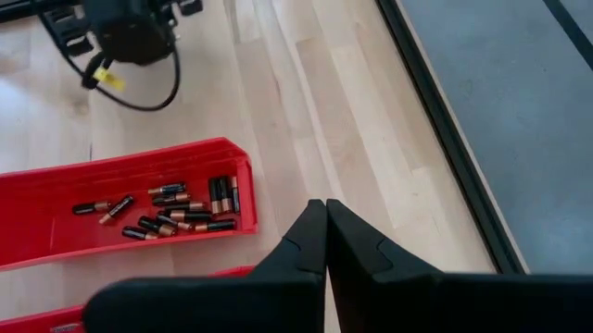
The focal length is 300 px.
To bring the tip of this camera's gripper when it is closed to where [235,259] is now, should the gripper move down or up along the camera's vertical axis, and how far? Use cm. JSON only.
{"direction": "down", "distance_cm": 10.2}

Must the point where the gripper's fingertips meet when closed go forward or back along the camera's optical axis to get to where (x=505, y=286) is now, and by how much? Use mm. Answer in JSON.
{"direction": "back", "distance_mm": 74}

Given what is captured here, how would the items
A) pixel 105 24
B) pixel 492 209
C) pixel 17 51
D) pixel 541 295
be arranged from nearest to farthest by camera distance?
pixel 541 295 → pixel 105 24 → pixel 492 209 → pixel 17 51

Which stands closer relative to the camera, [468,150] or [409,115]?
[468,150]

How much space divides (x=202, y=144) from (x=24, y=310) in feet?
1.052

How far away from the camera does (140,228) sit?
1.302 ft

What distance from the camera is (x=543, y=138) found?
4.269ft

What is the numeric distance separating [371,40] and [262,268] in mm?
477

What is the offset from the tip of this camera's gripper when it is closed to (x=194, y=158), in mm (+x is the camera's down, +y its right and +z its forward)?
(-25, -127, 239)

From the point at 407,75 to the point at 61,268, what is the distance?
1.791 ft

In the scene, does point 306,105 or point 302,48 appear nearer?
point 306,105

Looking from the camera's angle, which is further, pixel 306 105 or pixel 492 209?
pixel 306 105

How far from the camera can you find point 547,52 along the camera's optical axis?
1.431m

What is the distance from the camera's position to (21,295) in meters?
0.382

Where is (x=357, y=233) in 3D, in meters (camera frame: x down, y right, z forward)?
(0.018, 0.016, 0.078)

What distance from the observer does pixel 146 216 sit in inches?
15.48

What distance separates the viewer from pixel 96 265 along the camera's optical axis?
0.388 m

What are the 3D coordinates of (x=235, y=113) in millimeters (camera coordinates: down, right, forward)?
(-75, -87, 443)

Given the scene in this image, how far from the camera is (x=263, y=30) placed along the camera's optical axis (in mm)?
485

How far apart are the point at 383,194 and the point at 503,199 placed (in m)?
1.126

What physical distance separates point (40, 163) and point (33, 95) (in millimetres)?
120

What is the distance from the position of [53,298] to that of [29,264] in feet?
0.358

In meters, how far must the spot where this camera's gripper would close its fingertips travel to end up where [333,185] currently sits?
0.296

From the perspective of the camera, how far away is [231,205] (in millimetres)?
387

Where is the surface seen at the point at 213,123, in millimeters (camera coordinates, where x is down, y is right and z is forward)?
(-60, -119, 440)

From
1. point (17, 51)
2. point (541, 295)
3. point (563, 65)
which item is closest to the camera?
point (541, 295)

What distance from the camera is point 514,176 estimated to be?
4.127 ft
